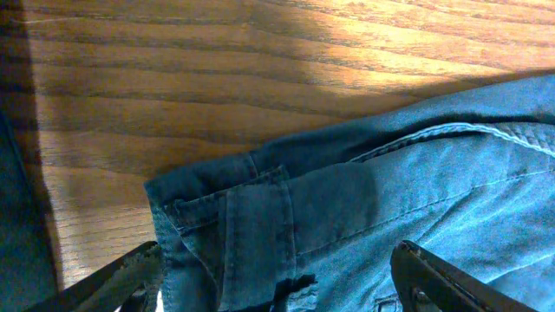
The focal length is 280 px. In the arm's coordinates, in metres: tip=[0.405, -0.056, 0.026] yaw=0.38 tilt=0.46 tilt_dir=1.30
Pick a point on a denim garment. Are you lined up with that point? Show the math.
Denim garment: at (284, 217)
Where the gripper would land: (265, 238)
Offset right in the image ≈ 0.008 m
Offset up in the image ≈ 0.007 m
Image right, in the arm's axes = (cos(yaw), sin(yaw)) = (cos(0.38), sin(0.38)) = (0.929, 0.371)
Image up, in the arm's axes = (-sin(yaw), cos(yaw)) = (-0.371, 0.929)
Move = offset right * image right + offset up * image up = 0.008 * (0.929, 0.371) + 0.007 * (-0.371, 0.929) = (0.005, 0.009) m
Goal = tip + move = (0.405, -0.056) + (0.005, 0.009) = (0.410, -0.047) m
Length of the move = sqrt(0.005^2 + 0.009^2) = 0.010 m
Lined up (within 0.02 m)? 0.010 < 0.02, so yes
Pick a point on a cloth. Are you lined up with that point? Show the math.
Cloth: at (28, 272)
Where the gripper would land: (265, 238)
Offset right in the image ≈ -0.084 m
Offset up in the image ≈ -0.009 m
Image right, in the arm's axes = (cos(yaw), sin(yaw)) = (cos(0.38), sin(0.38)) = (0.929, 0.371)
Image up, in the arm's axes = (-sin(yaw), cos(yaw)) = (-0.371, 0.929)
Move = offset right * image right + offset up * image up = -0.084 * (0.929, 0.371) + (-0.009) * (-0.371, 0.929) = (-0.075, -0.040) m
Goal = tip + move = (0.405, -0.056) + (-0.075, -0.040) = (0.330, -0.096) m
Length of the move = sqrt((-0.075)^2 + (-0.040)^2) = 0.085 m
Lined up (within 0.02 m)? 0.085 >= 0.02, so no
